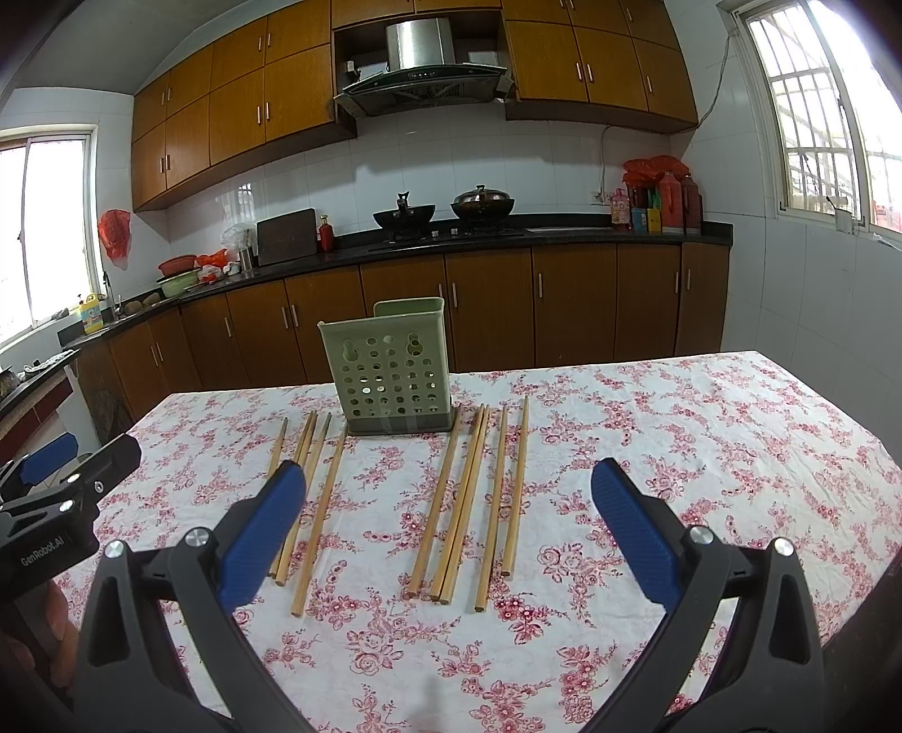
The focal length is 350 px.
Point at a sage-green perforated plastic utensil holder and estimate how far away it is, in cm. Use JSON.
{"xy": [387, 360], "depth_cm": 36.2}
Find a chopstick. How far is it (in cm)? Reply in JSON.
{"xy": [424, 551], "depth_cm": 24.5}
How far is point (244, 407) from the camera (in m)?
0.482
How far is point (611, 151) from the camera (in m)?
1.673
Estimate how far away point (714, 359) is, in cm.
49.4
